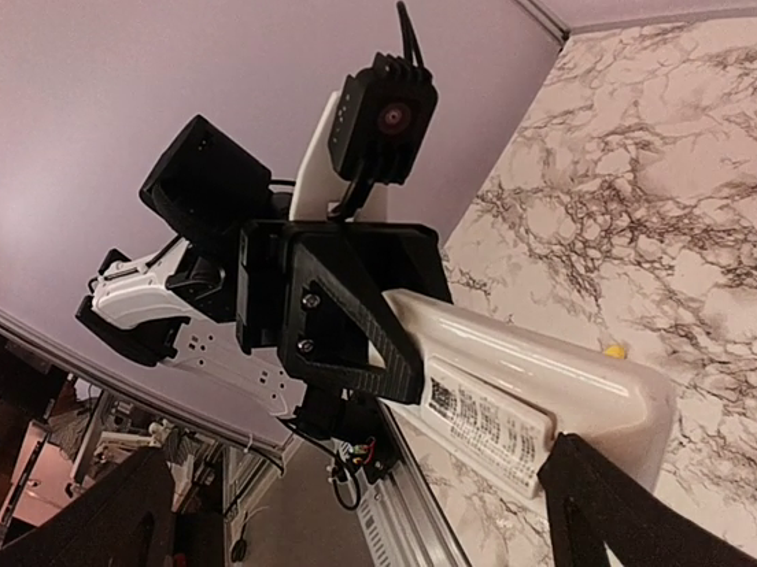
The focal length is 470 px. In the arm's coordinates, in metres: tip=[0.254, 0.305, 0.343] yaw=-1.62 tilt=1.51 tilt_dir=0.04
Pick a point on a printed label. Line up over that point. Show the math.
Printed label: at (487, 423)
Spot straight below the gripper: (742, 544)
Error right in the image ≈ 0.010 m (measured in the arm's xy plane; from this camera angle, the point appears left of the landing spot)
Error up in the image ≈ 0.021 m
Image right, in the arm's axes = (cos(yaw), sin(yaw)) = (cos(-1.62), sin(-1.62)) = (-0.049, -0.999)
Image up, in the arm's axes = (-sin(yaw), cos(yaw)) = (0.999, -0.049)
Move = error right × image right + error up × image up = 0.010 × (-0.049, -0.999) + 0.021 × (0.999, -0.049) = (0.020, -0.011) m
Target = tip + move = (0.254, 0.305) + (0.020, -0.011) = (0.274, 0.294) m
Distance to move = √(0.020² + (-0.011)²) = 0.023 m
Lined up before moving (within 0.02 m)? 0.023 ≥ 0.02, so no
